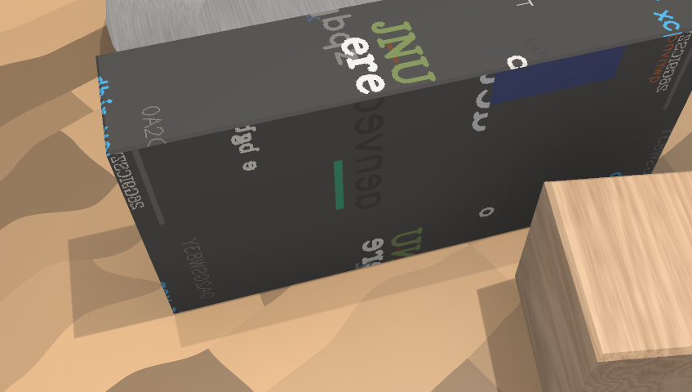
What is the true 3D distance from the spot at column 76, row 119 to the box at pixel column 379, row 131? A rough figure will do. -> Going straight from the spot at column 76, row 119 to the box at pixel column 379, row 131 covers 16 centimeters.
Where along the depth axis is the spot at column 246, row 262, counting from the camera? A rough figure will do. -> Relative to the camera, the spot at column 246, row 262 sits at a depth of 25 centimeters.
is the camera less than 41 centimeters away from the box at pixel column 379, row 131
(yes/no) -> Yes.
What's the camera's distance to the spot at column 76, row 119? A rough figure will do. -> The range from the camera to the spot at column 76, row 119 is 32 centimeters.
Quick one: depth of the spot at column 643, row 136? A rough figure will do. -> Measured from the camera, the spot at column 643, row 136 is 25 centimeters away.
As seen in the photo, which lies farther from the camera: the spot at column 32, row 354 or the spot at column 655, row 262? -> As for the spot at column 32, row 354 and the spot at column 655, row 262, the farther away is the spot at column 32, row 354.
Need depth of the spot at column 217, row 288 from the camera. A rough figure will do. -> The spot at column 217, row 288 has a depth from the camera of 26 centimeters.
